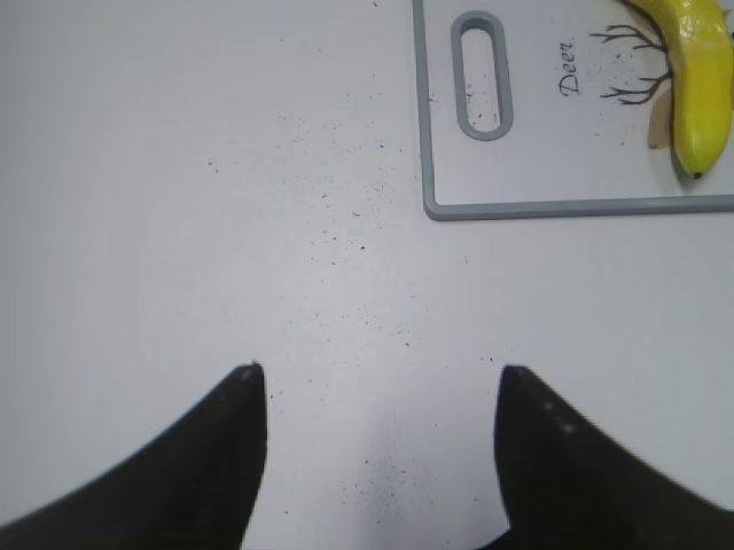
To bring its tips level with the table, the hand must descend 9.8 in.
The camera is 14.7 in above the table.
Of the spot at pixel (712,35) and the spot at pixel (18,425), the spot at pixel (18,425) is lower.
